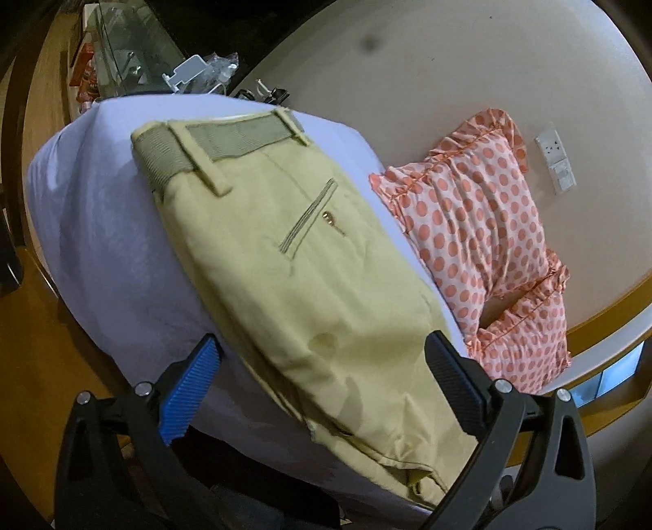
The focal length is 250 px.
**State how much farther from the camera the pants seen at (310, 285) is than the spot at pixel (205, 200). Give it in millimeters. Leave out the unit.**
27

**Quick one: depth of the waistband seen at (228, 141) in millimeters? Leave out the unit.**
134

**does the camera sit more than 200 millimeters from the spot at pixel (530, 202)**
yes

**Tell me how far into the scene the spot at pixel (501, 169) sits, measured from the camera. Give it in millimeters. Leave out the unit.**
447

**Camera distance of the spot at pixel (463, 172) in millimeters? Leave out the unit.**
466

**Work out how far the spot at pixel (358, 382) is from the camera's viewpoint. Give it in millimeters. Leave out the unit.**
131

**closer one? the spot at pixel (476, 198) / the spot at pixel (123, 173)**
spot at pixel (123, 173)

